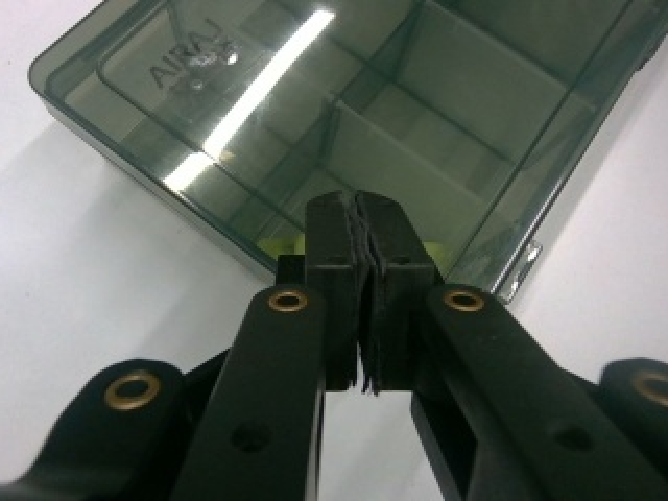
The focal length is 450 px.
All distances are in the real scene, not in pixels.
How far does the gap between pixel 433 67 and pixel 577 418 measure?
13.8cm

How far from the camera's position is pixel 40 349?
141 mm

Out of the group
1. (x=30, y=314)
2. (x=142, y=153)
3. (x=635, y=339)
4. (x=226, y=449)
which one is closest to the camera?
(x=226, y=449)

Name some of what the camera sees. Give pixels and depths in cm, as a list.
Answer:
- box (416, 94): 17.8 cm

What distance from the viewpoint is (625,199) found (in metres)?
0.182

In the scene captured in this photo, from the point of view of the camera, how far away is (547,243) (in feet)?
0.567

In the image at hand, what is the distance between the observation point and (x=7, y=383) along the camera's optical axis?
13.7 cm

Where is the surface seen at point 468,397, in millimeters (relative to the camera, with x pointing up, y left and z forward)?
(-20, -18, 62)

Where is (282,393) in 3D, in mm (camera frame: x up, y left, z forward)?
(-18, 7, 58)

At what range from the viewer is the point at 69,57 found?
120 millimetres

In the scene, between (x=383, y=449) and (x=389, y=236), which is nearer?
(x=389, y=236)

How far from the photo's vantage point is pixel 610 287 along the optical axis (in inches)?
6.73

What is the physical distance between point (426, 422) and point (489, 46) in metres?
0.119

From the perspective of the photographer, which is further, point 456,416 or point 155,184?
point 155,184

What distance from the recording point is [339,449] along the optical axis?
0.144 m

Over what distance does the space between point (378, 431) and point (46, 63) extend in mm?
145

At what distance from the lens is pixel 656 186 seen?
0.609 ft

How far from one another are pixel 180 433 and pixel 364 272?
4.4 cm
